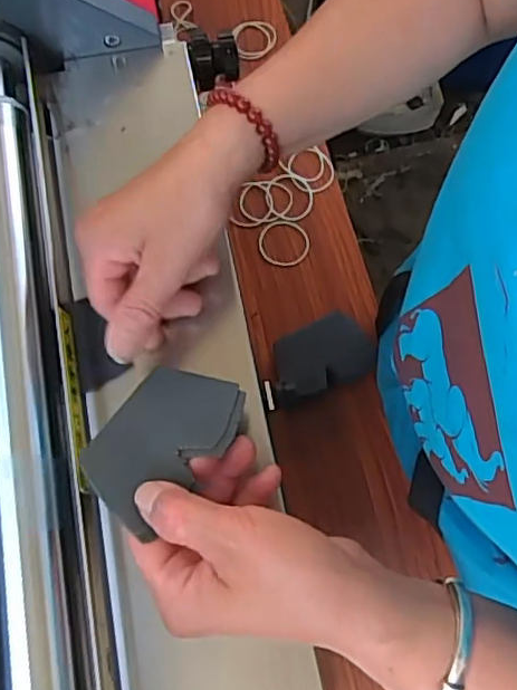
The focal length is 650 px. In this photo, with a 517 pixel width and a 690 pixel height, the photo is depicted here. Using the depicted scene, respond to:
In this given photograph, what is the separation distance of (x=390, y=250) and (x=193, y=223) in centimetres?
105.7

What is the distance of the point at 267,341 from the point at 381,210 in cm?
85.6

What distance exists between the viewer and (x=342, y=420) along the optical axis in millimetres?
557

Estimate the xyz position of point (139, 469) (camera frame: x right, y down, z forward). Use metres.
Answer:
(-0.057, 0.058, 0.331)

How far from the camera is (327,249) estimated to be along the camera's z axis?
24.66 inches

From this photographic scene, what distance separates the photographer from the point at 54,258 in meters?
0.401

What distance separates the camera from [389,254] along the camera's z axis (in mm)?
1329

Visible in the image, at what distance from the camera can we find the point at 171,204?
32.8cm

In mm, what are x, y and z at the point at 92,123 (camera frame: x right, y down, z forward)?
(-113, -156, 445)

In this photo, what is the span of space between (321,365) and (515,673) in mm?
302

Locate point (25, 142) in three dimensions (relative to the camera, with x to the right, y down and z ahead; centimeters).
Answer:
(-14.4, -12.9, 40.5)

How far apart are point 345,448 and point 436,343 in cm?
25.2

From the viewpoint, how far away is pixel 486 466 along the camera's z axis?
0.270 m

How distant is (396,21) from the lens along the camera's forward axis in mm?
348

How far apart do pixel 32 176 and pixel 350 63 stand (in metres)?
0.206

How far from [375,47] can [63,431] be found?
0.897 ft

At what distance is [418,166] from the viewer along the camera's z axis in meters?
1.373

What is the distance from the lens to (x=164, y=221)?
12.98 inches
